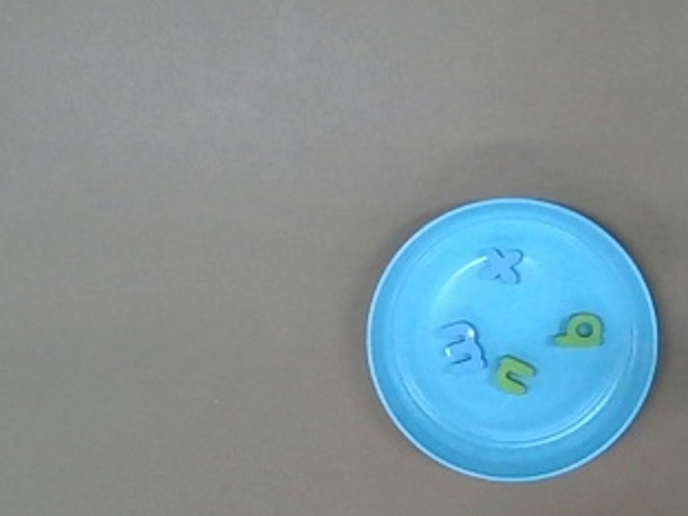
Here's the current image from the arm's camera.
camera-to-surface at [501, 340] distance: 59.8 cm
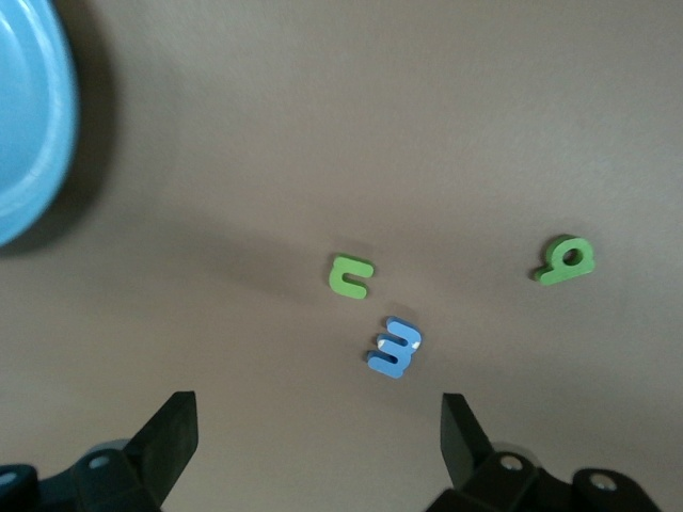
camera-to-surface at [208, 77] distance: 22.4 cm
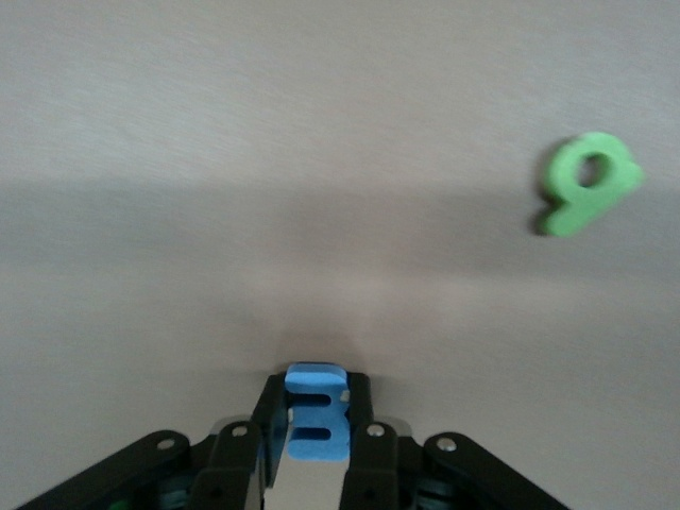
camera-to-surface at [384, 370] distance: 15.5 cm
